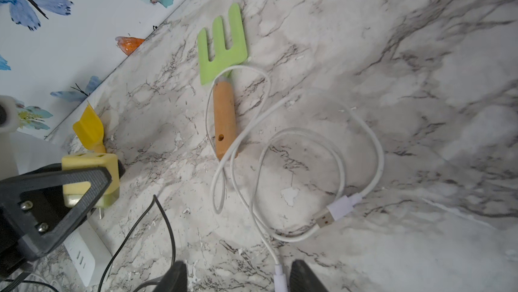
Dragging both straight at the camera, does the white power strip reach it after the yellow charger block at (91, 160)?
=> Yes
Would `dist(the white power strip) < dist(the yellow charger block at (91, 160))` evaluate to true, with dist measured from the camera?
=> No
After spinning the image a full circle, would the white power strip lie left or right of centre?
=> Left
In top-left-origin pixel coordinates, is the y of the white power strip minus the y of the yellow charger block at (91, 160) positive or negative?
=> Positive
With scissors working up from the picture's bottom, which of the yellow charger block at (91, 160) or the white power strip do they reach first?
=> The white power strip
